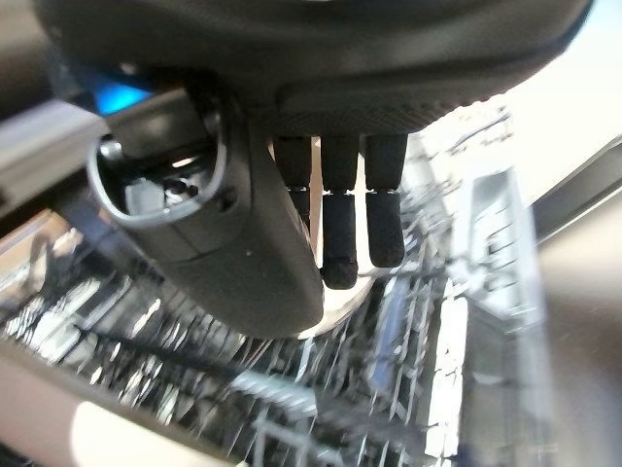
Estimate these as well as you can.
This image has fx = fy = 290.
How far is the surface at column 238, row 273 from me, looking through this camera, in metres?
About 0.068m from the camera.
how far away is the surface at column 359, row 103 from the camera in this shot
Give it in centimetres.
5.8cm, roughly.
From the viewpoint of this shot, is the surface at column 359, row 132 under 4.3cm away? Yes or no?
no
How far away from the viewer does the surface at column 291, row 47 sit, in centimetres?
The depth is 4.3cm.
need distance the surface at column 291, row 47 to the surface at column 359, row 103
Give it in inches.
~0.8in
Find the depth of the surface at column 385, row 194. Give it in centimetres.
12.9cm from the camera.
